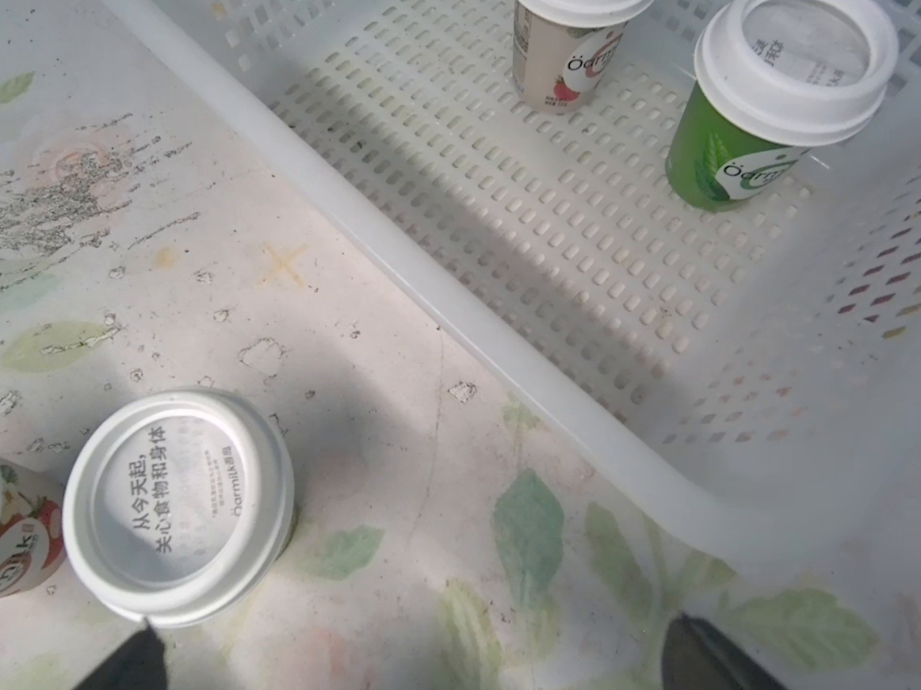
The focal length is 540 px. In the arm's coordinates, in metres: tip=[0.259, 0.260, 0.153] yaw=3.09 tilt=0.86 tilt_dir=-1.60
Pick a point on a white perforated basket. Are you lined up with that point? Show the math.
White perforated basket: at (754, 352)
Where the gripper would land if lowered straight down: (418, 607)
Gap right in the image ≈ 0.145 m
Gap up in the image ≈ 0.095 m
Image right, in the arm's axes = (cos(yaw), sin(yaw)) = (cos(3.09), sin(3.09)) = (-0.999, 0.052)
Image up, in the arm's axes = (-sin(yaw), cos(yaw)) = (-0.052, -0.999)
Move = gap right * image right + gap up * image up = 0.145 * (-0.999, 0.052) + 0.095 * (-0.052, -0.999) = (-0.150, -0.087) m
New position = tip + move = (0.259, 0.260) + (-0.150, -0.087) = (0.109, 0.173) m
Length of the move = sqrt((-0.150)^2 + (-0.087)^2) = 0.173 m
Lined up (within 0.02 m)? 0.173 >= 0.02, so no
